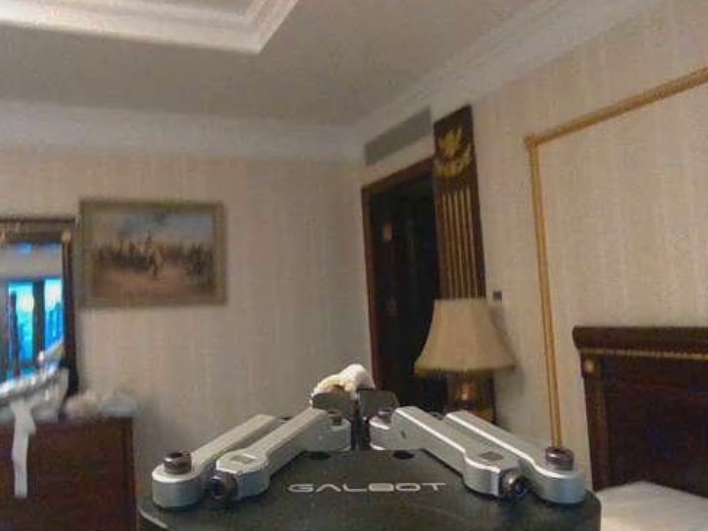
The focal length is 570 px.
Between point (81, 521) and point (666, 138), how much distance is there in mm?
2848

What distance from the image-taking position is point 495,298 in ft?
9.015

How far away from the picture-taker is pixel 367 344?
387.1 cm

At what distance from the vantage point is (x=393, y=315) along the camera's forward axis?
12.523 feet

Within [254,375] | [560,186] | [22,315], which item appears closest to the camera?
[560,186]

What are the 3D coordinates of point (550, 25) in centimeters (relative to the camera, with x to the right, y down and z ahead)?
(80.3, -98.6, 239.7)

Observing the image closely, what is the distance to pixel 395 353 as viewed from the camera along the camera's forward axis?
3.771 metres

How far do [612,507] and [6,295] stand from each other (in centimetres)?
287.9

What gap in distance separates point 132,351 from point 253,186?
1245 mm

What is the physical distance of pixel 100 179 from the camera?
3170 millimetres

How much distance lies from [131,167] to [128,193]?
0.157m

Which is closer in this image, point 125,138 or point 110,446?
point 110,446

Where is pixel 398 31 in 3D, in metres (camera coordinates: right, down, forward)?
(0.191, -1.034, 2.540)

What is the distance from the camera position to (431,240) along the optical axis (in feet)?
11.547

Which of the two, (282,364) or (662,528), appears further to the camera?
(282,364)

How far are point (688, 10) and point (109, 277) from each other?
2.882 meters

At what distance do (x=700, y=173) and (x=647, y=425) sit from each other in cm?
85.4

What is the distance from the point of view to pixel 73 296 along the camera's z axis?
9.871ft

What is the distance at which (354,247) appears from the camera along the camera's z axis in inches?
153.33

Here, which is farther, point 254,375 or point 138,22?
point 254,375

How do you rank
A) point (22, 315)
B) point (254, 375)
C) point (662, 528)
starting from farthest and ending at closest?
1. point (254, 375)
2. point (22, 315)
3. point (662, 528)

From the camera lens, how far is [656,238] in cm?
201.0

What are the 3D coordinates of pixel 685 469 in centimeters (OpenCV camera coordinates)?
(106.1, 65.6, 188.5)
